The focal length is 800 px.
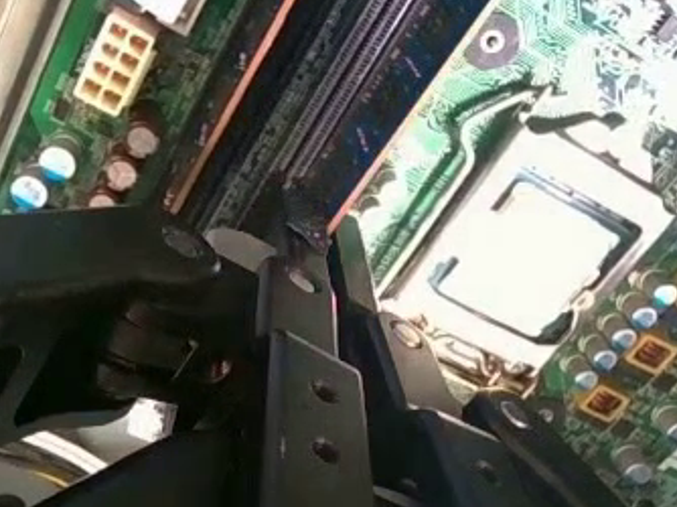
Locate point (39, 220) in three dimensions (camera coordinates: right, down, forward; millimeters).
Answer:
(-37, -4, 97)

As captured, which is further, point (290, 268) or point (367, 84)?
point (367, 84)

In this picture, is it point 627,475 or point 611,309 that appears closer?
point 611,309

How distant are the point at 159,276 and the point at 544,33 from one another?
11.1 cm

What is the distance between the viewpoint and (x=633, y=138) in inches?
7.29

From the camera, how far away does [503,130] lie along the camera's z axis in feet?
0.602

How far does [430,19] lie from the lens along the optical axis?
16.1 cm

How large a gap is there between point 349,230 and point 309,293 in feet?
0.129

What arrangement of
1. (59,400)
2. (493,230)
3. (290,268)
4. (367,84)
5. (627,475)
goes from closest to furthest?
(59,400)
(290,268)
(367,84)
(493,230)
(627,475)

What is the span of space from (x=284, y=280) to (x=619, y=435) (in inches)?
5.94

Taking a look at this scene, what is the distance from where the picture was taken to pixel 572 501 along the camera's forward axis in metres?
0.103

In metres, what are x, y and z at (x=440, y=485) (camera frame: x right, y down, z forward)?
(0.011, 0.026, 0.089)

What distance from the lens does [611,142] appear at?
184 mm

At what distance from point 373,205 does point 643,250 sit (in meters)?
0.066

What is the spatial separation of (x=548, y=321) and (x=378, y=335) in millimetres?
94

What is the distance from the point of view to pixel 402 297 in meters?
0.199

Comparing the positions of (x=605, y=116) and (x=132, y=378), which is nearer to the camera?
(x=132, y=378)

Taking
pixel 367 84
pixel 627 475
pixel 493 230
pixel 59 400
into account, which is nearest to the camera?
pixel 59 400

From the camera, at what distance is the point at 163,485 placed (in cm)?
7.7

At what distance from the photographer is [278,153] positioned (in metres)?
0.175

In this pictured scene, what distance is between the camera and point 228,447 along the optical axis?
0.087 m

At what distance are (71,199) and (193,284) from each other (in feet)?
0.281

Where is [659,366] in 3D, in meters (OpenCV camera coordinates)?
(0.082, 0.029, 0.212)
